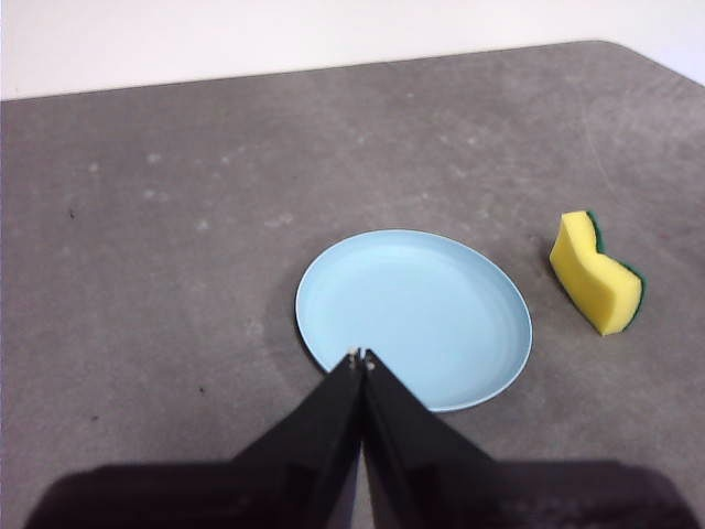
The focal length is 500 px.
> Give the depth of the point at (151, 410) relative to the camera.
36.3 centimeters from the camera.
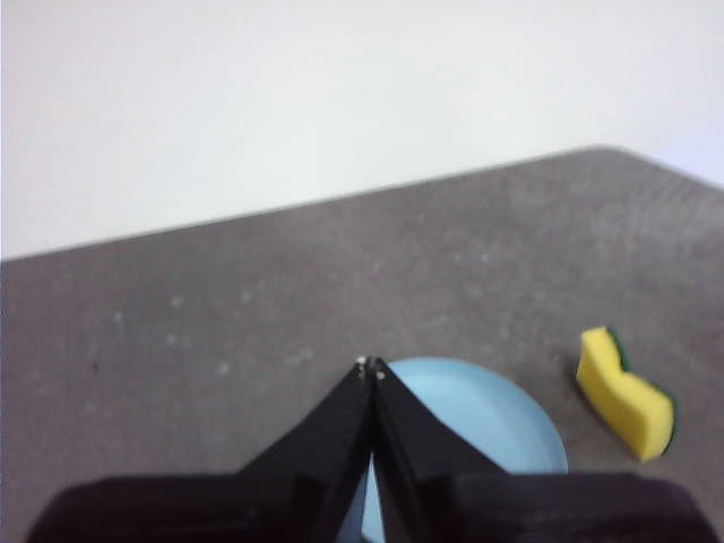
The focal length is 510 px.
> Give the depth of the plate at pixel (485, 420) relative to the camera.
47.2 centimeters from the camera.
